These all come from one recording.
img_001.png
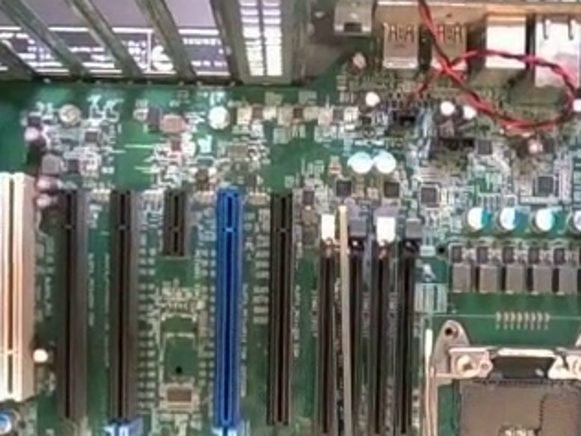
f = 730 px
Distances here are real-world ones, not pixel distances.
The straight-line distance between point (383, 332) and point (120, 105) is 134 millimeters.
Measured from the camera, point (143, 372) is 278 millimeters away.
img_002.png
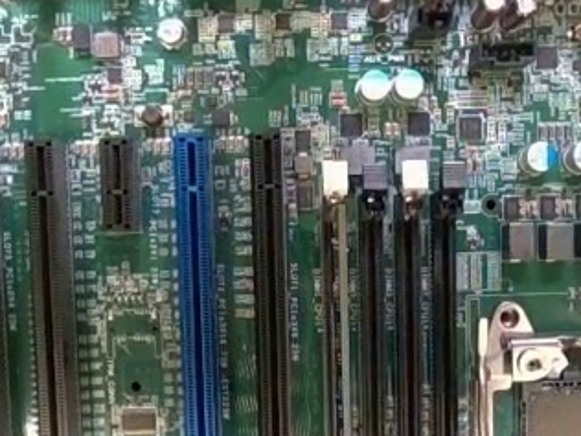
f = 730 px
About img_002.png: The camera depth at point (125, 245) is 204 millimeters.
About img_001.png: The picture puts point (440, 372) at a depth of 278 millimeters.
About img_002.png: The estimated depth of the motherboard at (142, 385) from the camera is 202 millimeters.
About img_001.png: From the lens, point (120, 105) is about 286 millimeters away.
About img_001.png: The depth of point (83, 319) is 275 millimeters.
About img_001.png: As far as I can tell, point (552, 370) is 280 millimeters from the camera.
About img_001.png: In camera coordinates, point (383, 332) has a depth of 278 millimeters.
